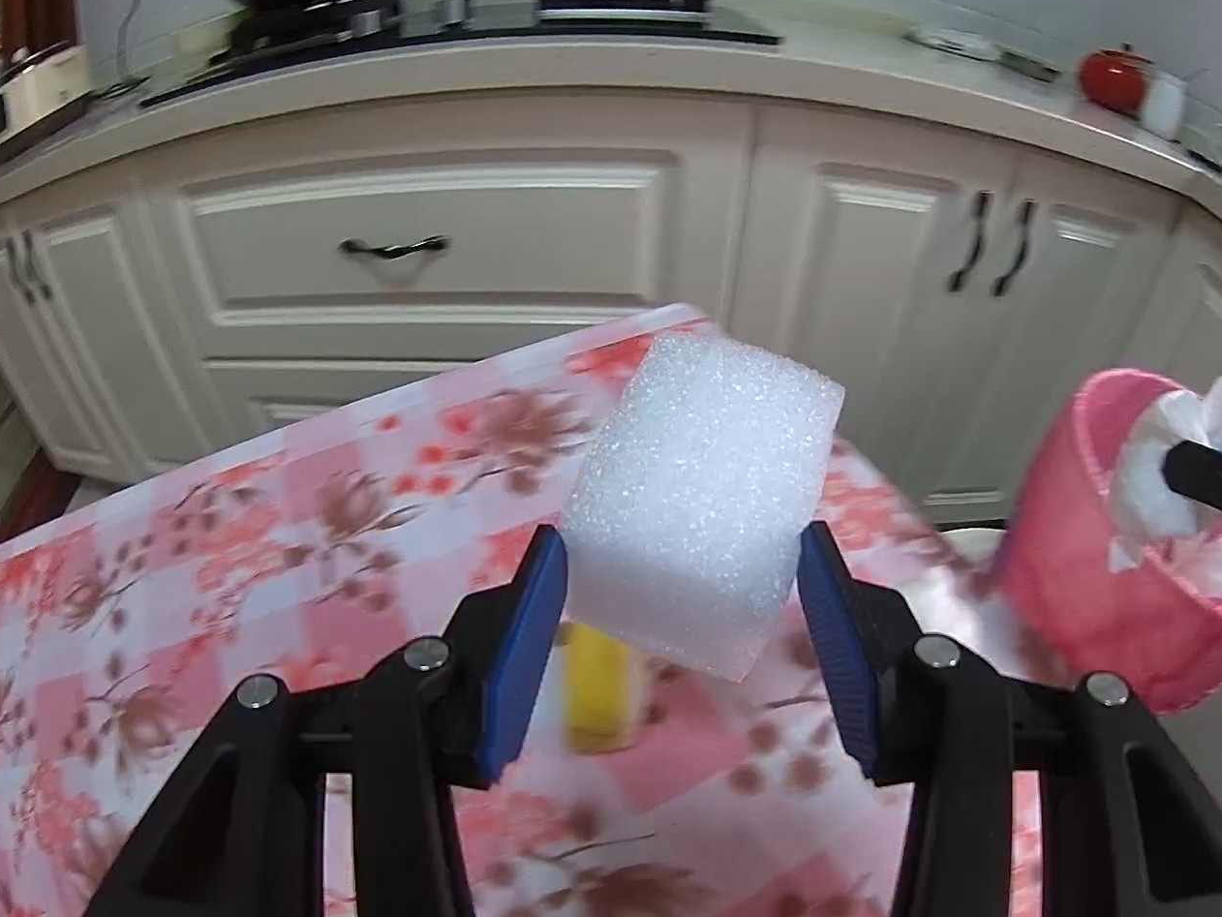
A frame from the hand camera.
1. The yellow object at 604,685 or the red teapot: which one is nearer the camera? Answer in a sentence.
That would be the yellow object.
